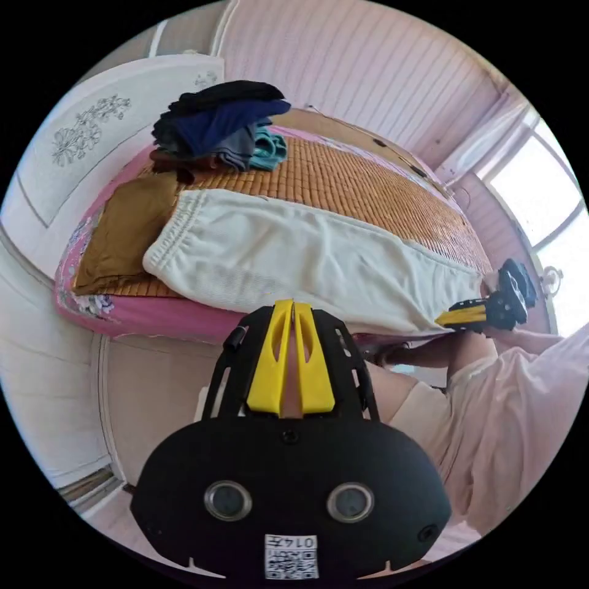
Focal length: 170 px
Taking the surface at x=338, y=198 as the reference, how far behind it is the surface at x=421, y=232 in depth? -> 8.1 cm
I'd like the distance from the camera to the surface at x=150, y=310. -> 27.9 cm
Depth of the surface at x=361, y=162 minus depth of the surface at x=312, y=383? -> 65.4 cm
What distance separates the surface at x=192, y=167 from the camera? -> 35.3 cm
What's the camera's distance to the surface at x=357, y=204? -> 52.6 cm
